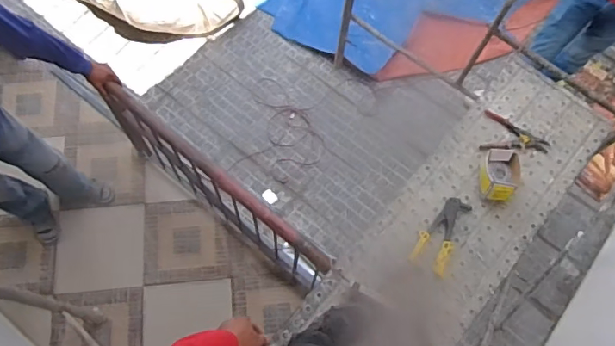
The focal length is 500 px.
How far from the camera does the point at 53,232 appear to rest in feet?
8.188

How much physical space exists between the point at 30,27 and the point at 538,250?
247.7 cm

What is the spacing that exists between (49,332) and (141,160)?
93.8 cm

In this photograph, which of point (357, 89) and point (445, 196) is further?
point (357, 89)

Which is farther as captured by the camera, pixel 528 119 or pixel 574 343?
pixel 574 343

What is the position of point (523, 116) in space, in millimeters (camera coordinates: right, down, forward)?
(773, -202, 1784)

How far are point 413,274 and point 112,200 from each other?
1.769 metres

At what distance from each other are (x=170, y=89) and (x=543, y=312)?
228.8cm

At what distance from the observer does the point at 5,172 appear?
2133 millimetres

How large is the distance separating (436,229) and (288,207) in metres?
1.135

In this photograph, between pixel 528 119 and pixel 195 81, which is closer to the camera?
pixel 528 119

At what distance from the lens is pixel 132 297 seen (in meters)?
2.388

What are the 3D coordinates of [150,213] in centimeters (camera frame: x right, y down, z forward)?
(-78.7, 20.5, 249.4)

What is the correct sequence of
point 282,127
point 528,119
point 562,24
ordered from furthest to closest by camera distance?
point 282,127 > point 562,24 > point 528,119

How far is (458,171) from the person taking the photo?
5.478ft

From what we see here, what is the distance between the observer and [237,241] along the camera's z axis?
2530 millimetres

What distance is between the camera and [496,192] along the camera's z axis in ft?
5.061

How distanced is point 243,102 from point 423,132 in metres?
1.018

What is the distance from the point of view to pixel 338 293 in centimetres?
151.4

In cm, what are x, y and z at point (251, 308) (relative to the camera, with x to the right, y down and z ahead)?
(-27.1, 65.2, 239.5)

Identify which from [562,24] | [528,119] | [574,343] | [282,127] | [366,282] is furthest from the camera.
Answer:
[282,127]

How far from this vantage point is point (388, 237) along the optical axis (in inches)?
62.45

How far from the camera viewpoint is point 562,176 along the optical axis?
66.76 inches
